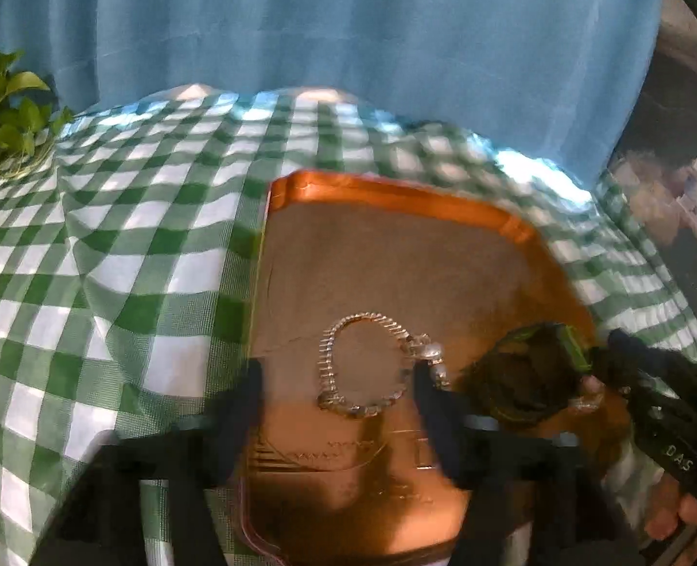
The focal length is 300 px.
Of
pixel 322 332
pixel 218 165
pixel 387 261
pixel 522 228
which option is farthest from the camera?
pixel 522 228

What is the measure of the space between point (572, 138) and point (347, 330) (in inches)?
20.11

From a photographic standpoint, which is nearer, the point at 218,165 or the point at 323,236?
the point at 323,236

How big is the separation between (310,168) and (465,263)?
156 millimetres

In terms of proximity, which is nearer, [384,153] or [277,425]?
[277,425]

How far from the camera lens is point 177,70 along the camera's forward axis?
304 mm

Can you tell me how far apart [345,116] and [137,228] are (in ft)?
1.033

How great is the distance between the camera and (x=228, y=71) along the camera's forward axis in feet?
0.999

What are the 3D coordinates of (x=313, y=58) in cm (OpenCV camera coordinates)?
(-4.6, -31.9, 33.4)

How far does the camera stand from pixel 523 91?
0.304 meters

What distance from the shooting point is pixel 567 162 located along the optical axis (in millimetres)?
397

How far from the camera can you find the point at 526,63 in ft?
0.884

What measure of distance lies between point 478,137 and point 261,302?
0.399 meters

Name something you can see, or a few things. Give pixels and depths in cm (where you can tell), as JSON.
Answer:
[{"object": "copper tray", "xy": [398, 190], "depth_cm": 23.9}, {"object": "silver beaded bracelet", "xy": [364, 364]}]

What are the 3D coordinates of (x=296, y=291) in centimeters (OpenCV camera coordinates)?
(-3.0, 0.5, 17.0)

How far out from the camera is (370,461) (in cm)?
11.8

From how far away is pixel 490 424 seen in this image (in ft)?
0.239

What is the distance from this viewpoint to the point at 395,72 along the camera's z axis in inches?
12.00
